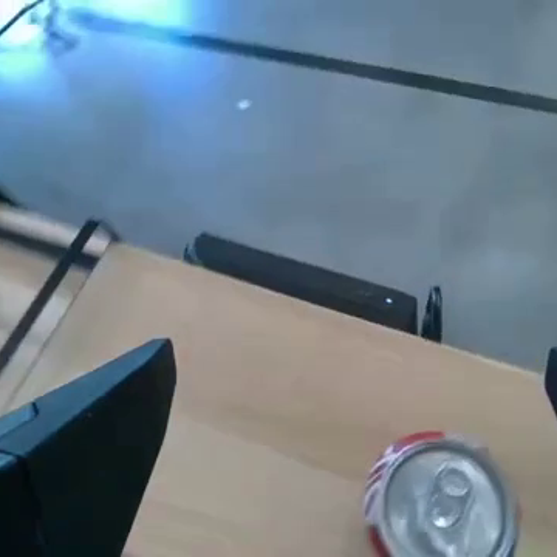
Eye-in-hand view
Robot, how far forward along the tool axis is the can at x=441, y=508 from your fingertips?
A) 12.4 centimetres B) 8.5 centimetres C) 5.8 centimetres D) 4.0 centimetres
C) 5.8 centimetres

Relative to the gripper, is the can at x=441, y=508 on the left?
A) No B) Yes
A) No

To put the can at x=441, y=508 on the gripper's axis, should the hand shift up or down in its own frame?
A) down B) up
A) down

